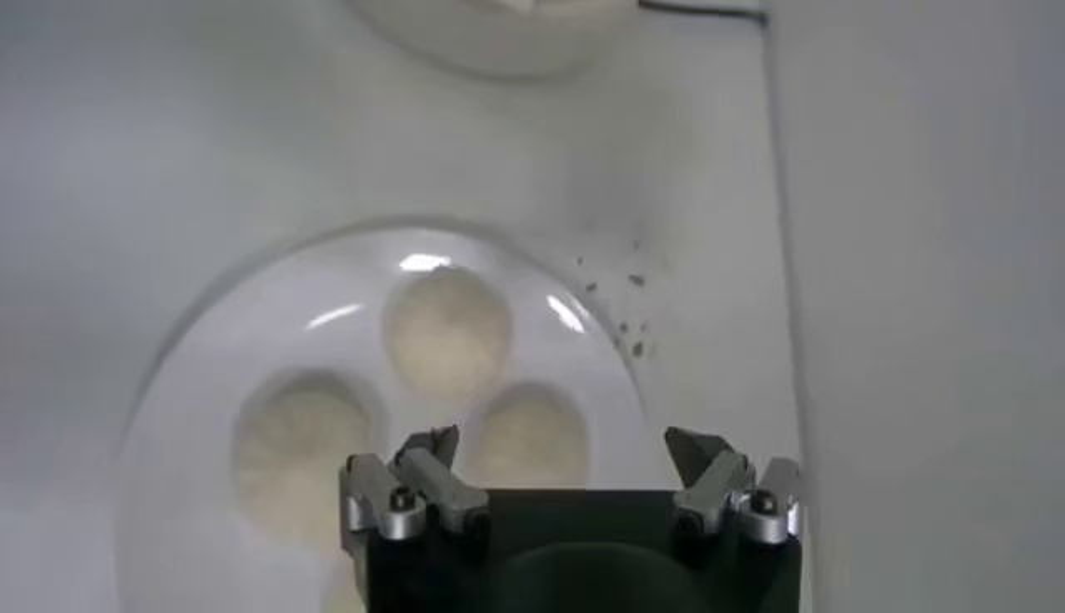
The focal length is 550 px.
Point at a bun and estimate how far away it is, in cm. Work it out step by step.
Location: (446, 332)
Edges: (395, 295), (499, 372)
Span in the image = √((499 - 395)² + (372 - 295)²) = 129 px
Actual span ≈ 8.7 cm
Depth = focal length · actual span / span in the image = 550 · 8.7 / 129 = 37.1 cm
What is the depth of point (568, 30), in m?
0.443
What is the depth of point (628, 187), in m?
0.436
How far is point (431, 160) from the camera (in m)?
0.390
